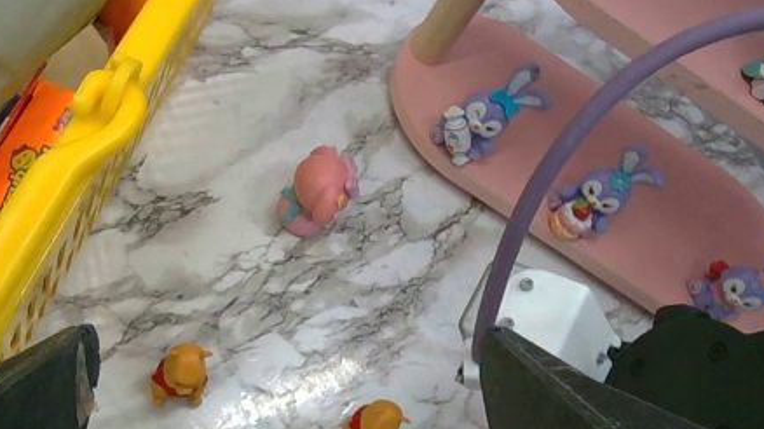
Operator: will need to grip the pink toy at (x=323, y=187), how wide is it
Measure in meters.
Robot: Approx. 0.039 m.
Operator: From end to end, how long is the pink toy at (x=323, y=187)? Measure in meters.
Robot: Approx. 0.065 m.
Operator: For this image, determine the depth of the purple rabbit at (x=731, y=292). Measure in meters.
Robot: Approx. 0.506 m.
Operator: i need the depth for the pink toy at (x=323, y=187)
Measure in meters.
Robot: Approx. 0.441 m.
